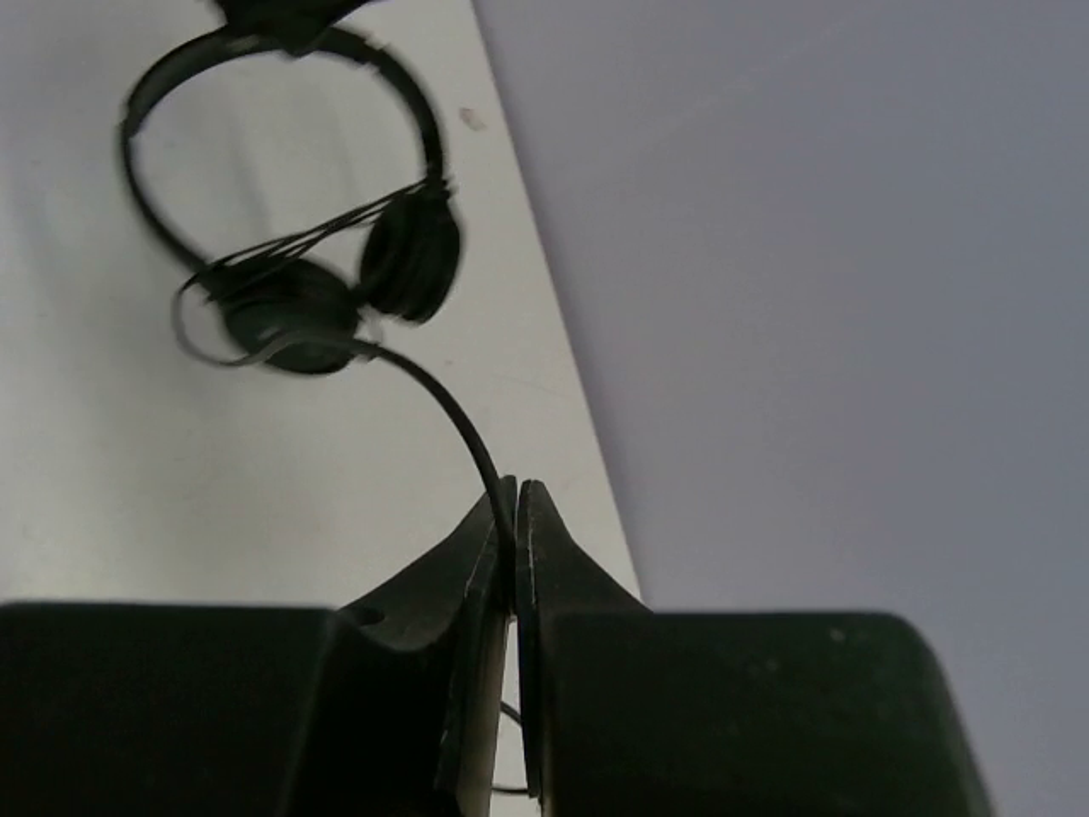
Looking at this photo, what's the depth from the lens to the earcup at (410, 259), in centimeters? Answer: I'd estimate 34.6 centimeters.
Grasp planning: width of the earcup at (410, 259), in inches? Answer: Roughly 1.9 inches.
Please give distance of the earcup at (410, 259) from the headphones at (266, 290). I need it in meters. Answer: That's roughly 0.073 meters.
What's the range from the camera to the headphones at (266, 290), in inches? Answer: It's 12.5 inches away.
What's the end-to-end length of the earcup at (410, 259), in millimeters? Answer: I'd put the earcup at (410, 259) at 70 millimeters.
